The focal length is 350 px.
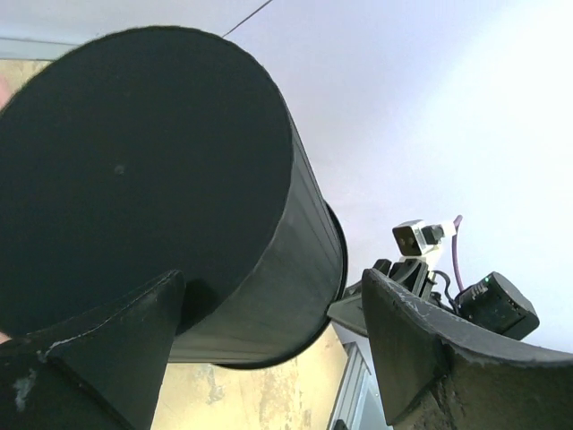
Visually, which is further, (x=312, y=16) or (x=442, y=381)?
(x=312, y=16)

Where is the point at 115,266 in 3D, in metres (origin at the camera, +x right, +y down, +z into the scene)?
(-0.080, 0.022, 0.157)

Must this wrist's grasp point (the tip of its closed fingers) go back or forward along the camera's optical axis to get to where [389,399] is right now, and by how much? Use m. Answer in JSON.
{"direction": "back", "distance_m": 0.040}

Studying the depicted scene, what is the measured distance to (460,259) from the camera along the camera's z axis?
67.3 centimetres

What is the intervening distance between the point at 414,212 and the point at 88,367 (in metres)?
0.664

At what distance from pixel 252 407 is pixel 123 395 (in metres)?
0.466

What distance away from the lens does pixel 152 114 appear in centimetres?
16.9

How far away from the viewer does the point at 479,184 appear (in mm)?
616

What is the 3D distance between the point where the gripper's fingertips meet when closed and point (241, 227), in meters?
0.025

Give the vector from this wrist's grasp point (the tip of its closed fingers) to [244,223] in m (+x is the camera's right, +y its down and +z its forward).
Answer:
(-0.012, -0.023, 0.002)

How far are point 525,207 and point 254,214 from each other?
2.024 ft

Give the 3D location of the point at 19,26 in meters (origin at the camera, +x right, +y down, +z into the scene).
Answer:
(-0.297, -0.209, 0.377)

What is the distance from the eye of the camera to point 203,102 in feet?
0.540

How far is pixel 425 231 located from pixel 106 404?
0.402m

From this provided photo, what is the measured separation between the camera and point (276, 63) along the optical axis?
67.2 centimetres

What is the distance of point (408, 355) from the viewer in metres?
0.092

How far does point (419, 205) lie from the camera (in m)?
0.667

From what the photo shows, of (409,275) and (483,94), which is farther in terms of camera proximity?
(483,94)

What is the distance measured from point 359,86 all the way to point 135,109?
21.12 inches

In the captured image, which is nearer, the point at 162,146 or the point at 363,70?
the point at 162,146

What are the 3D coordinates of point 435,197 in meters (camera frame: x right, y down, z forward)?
(0.271, -0.039, 0.651)

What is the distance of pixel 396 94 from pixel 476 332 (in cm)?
60.6

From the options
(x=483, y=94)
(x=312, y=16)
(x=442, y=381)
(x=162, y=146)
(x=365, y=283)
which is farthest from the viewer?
(x=312, y=16)

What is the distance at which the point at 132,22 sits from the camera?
1.565 feet

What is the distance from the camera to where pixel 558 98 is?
531mm

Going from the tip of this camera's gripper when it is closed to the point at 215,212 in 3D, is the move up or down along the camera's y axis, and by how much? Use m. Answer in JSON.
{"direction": "up", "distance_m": 0.027}

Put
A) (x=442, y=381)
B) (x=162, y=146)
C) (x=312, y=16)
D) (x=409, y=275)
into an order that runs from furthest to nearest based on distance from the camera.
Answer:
(x=312, y=16)
(x=409, y=275)
(x=162, y=146)
(x=442, y=381)
